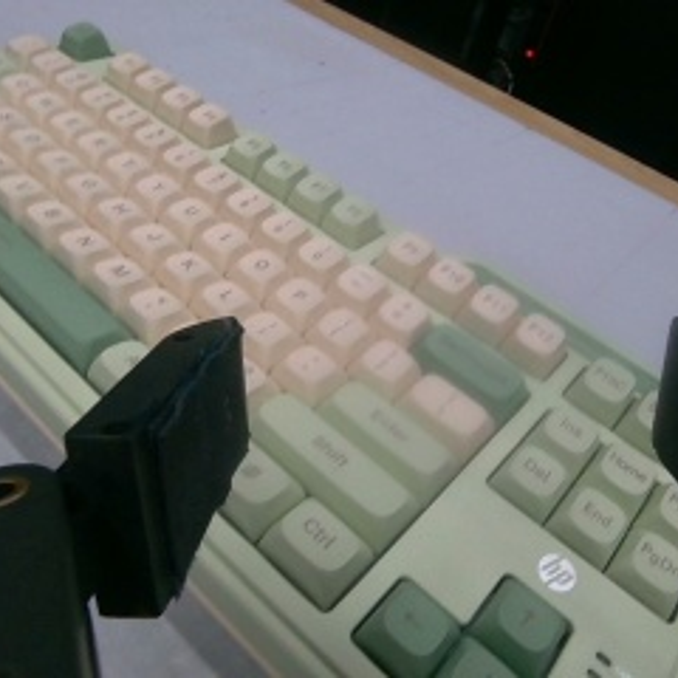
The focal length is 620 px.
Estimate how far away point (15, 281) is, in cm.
18.2
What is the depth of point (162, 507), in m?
0.069
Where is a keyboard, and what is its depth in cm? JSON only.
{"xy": [459, 532], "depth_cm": 16.0}
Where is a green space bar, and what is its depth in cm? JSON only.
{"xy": [77, 326], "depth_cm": 17.4}
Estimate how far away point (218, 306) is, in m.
0.191
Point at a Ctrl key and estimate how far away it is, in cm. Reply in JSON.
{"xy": [309, 543], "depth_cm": 14.3}
